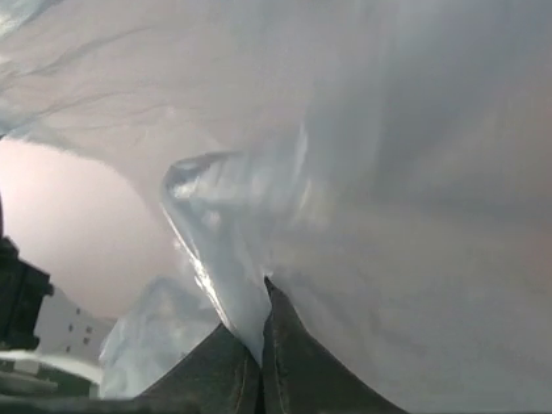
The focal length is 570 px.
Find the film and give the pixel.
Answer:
[494, 199]

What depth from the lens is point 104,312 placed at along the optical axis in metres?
0.893

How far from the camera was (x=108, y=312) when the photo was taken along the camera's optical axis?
89.4 cm

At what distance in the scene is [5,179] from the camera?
30.18 inches

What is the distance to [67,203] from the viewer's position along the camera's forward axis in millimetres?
794

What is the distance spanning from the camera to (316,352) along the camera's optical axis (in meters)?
0.093

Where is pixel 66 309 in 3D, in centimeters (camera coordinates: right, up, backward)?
(-17.6, -8.6, -47.0)

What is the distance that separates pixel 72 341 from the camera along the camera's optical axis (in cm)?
47.2

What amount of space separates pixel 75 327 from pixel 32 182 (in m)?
0.367

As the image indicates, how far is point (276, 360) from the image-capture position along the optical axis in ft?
0.293

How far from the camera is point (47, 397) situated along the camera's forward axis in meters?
0.772

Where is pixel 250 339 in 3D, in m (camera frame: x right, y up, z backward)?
(-0.005, -0.023, -0.099)
